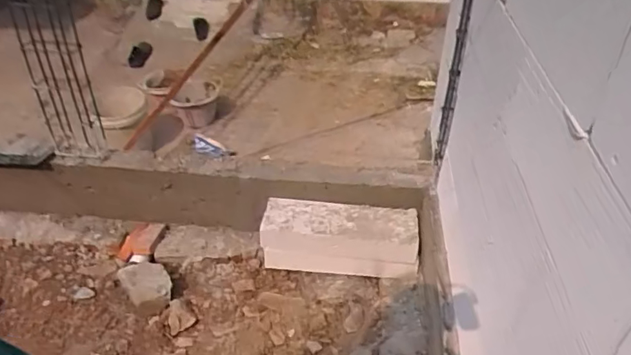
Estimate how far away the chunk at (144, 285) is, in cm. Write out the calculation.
Endpoints: (120, 285), (172, 285)
True size ~ 17.6 cm
Apparent size = 172 - 120 = 52 px
Focal length ~ 520 px
Depth = focal length * true size / apparent size = 520 * 17.6 / 52 = 176.0 cm
